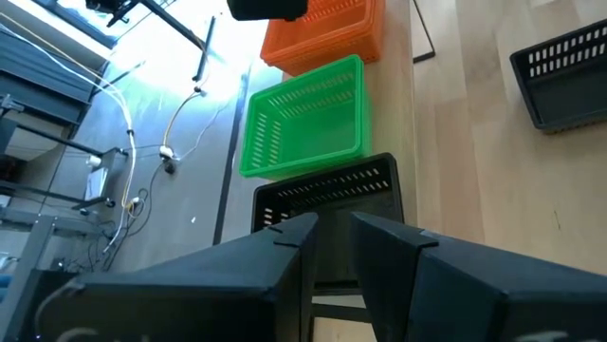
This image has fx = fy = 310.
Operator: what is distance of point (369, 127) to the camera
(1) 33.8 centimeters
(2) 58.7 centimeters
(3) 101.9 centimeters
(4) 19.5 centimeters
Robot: 1
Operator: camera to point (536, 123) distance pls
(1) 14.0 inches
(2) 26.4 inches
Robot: 1
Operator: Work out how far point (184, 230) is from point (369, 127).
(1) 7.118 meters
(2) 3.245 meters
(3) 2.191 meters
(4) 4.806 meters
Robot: 3
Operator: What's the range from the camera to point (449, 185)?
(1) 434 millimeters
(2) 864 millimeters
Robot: 1
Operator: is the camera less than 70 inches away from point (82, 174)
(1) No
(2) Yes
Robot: 1
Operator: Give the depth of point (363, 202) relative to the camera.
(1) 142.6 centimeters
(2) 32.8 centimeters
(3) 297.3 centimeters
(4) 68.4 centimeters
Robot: 2
